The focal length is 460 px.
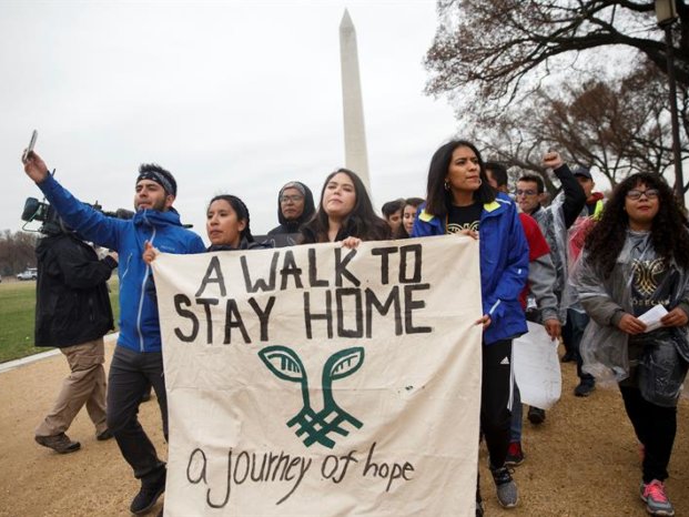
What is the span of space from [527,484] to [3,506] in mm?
3387

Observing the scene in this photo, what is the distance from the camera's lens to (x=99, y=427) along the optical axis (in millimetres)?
4127

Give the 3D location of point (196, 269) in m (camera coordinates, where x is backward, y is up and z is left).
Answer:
(-2.63, -0.06, 0.84)

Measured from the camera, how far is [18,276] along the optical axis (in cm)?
7263

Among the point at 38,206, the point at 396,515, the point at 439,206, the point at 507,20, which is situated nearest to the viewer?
the point at 396,515

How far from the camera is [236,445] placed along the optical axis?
236cm

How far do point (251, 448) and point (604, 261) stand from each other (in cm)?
223

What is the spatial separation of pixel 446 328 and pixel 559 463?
1515mm

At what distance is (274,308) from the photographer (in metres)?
2.49

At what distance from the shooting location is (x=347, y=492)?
2225 millimetres

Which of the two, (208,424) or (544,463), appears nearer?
(208,424)

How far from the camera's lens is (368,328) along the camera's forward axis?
94.3 inches

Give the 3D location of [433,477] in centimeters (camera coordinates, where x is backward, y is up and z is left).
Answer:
(-219, -103, -42)

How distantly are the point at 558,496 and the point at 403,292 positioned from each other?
1519mm

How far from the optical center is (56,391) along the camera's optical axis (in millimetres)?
5855

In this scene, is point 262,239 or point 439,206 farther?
point 262,239

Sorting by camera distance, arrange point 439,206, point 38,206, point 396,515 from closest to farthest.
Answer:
point 396,515, point 439,206, point 38,206

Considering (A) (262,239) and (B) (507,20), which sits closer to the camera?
(A) (262,239)

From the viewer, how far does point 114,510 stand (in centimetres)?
286

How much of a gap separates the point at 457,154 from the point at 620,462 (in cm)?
225

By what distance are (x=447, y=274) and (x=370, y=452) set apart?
96cm

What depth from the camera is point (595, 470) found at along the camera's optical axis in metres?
2.93

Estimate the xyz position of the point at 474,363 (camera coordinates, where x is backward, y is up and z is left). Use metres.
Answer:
(-2.27, -0.51, -0.63)
